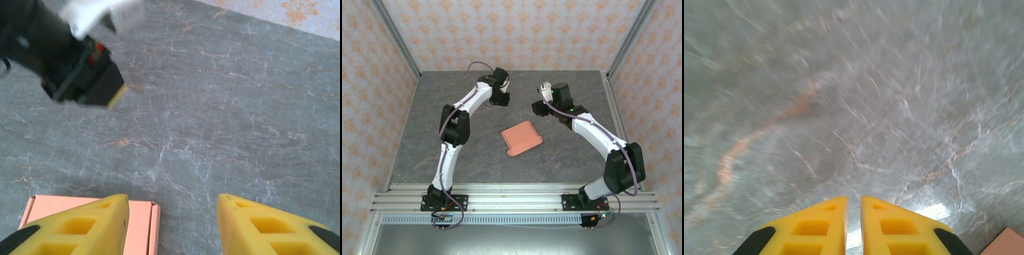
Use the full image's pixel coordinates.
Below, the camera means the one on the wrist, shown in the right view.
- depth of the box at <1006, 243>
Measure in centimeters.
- approximately 16.6 centimeters
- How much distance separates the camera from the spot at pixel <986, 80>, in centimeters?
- approximately 15.4 centimeters
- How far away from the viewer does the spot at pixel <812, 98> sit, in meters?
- approximately 0.136 meters
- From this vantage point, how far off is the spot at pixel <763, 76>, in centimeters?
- approximately 12.9 centimeters
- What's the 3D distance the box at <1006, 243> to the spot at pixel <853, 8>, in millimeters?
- approximately 211 millimeters
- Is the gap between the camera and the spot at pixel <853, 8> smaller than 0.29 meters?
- yep
